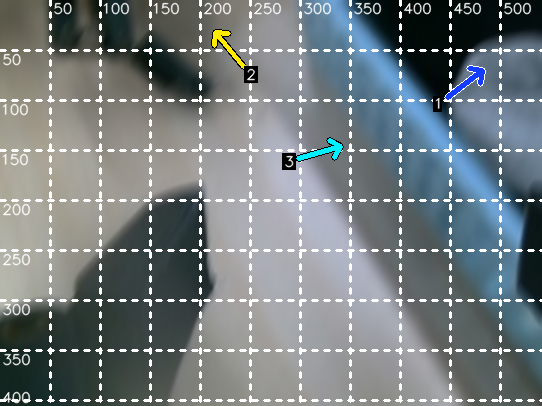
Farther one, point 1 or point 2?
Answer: Point 2
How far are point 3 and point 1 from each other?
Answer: Approximately 7.1 cm
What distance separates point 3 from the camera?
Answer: Approximately 22.8 cm
